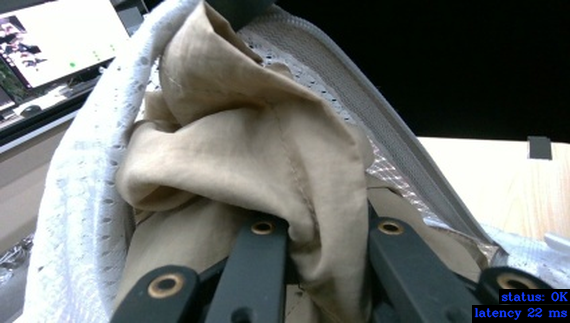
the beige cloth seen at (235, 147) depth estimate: 0.081 metres.
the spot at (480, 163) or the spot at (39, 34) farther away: The spot at (39, 34).
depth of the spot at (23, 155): 1.155 metres.
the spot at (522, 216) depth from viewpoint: 0.312 metres.
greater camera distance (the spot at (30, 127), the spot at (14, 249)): The spot at (14, 249).
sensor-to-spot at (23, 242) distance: 1.695 metres.
